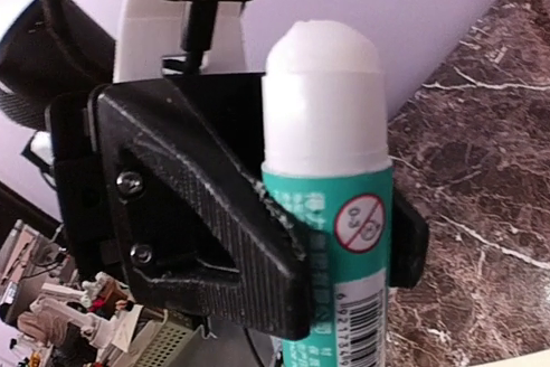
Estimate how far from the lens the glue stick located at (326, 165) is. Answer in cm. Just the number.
5.9
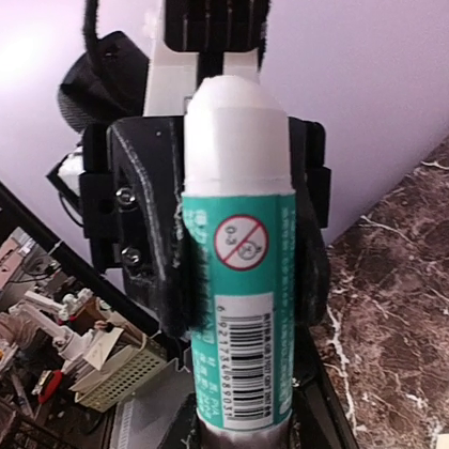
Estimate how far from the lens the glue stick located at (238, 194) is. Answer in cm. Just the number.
6.6
